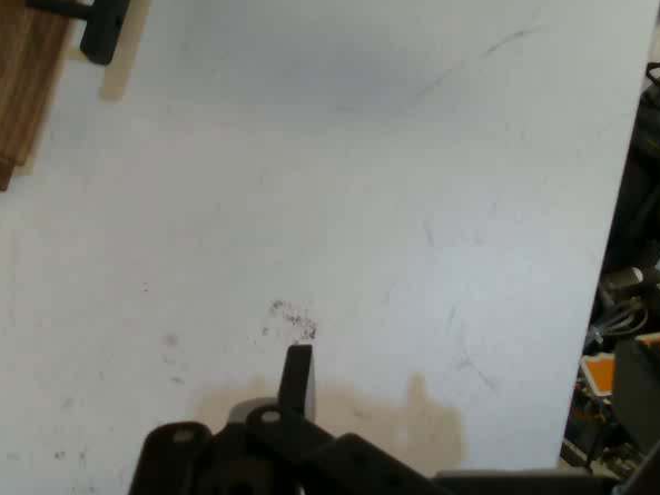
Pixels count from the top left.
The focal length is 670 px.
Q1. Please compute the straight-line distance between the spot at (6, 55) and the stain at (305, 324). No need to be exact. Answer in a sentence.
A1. As the crow flies, the spot at (6, 55) to the stain at (305, 324) is 24 centimetres.

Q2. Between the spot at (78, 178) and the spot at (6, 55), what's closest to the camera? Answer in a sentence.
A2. Depth-wise, of the spot at (78, 178) and the spot at (6, 55), the nearer is the spot at (6, 55).

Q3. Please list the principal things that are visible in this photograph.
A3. A scuffed white surface, a brown wooden object, black gripper parts, and a clutter of dark items and cables beyond the right edge are visible.

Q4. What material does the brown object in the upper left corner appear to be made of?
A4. It appears to be made of wood.

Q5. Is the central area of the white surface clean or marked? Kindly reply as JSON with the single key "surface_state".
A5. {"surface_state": "marked"}

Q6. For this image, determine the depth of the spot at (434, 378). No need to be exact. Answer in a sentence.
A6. Looking through the camera, the spot at (434, 378) is about 42 centimetres away.

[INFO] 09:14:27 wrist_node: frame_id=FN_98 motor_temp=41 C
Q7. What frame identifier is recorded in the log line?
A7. FN_98

